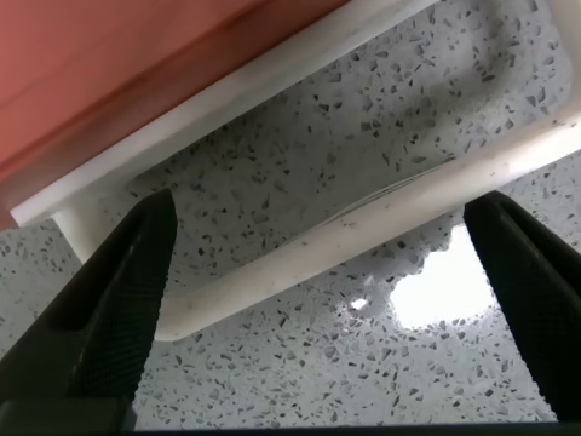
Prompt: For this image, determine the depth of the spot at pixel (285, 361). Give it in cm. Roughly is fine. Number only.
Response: 16

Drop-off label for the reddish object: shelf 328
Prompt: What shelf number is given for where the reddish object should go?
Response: The reddish object should go to shelf 328.

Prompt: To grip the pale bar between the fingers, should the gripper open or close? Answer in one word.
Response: Close

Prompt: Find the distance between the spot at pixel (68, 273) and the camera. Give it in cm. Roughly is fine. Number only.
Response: 16

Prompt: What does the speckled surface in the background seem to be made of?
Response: Terrazzo or speckled stone

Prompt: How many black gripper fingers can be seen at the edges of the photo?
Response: There are two black gripper fingers.

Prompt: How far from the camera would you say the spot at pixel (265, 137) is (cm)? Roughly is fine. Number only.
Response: 14

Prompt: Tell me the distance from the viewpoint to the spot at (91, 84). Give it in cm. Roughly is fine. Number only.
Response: 7

